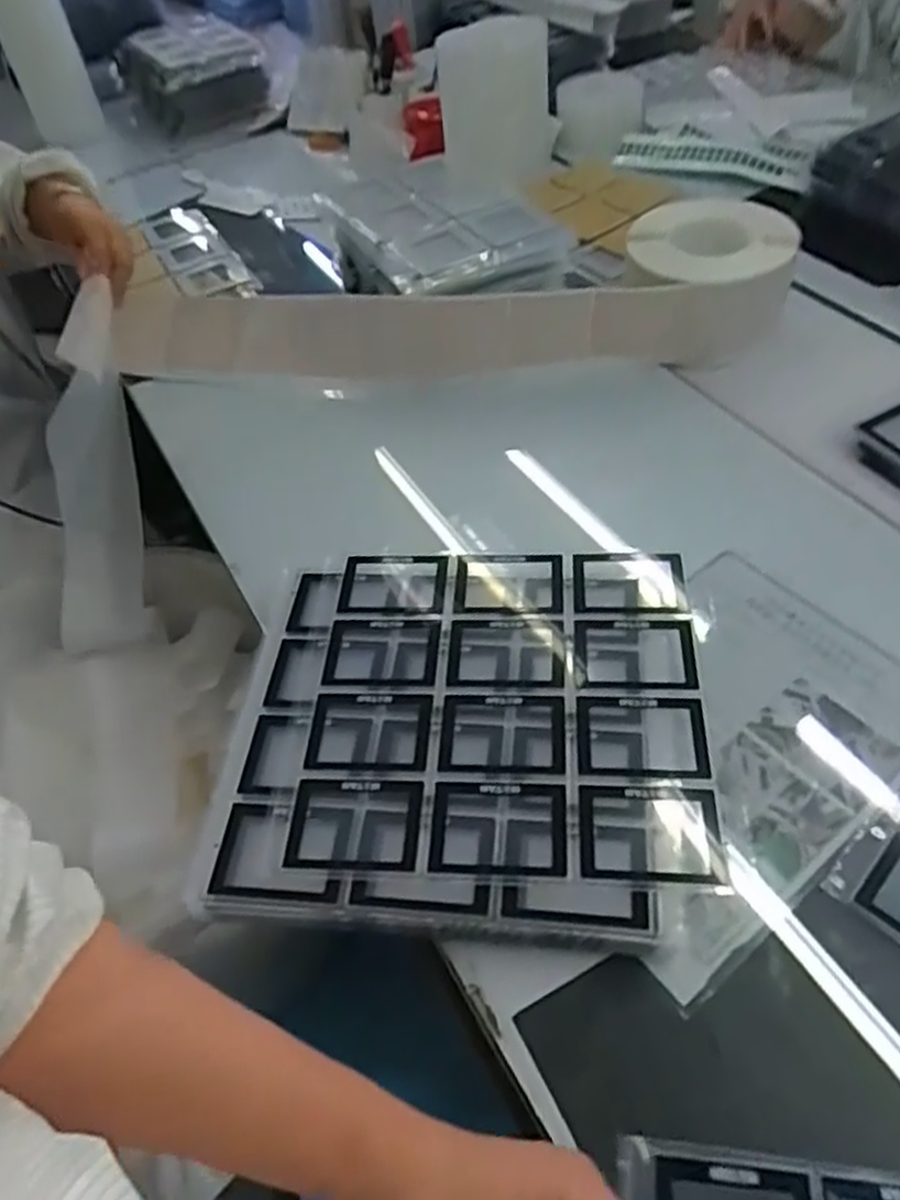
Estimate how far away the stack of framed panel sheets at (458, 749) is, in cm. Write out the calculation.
Opposite edges: (201, 841), (722, 841)
Physical size ≈ 36.9 cm
Size in pixels = 722 - 201 = 521 px
Focal length ≈ 800 px
Depth = focal length × physical size / size in pixels = 800 × 36.9 / 521 = 56.7 cm
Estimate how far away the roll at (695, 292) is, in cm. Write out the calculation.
Opposite edges: (595, 298), (786, 297)
Physical size ≈ 19.9 cm
Size in pixels = √((786 - 595)² + (298 - 297)²) = 191 px
Depth = focal length × physical size / size in pixels = 800 × 19.9 / 191 = 83.4 cm
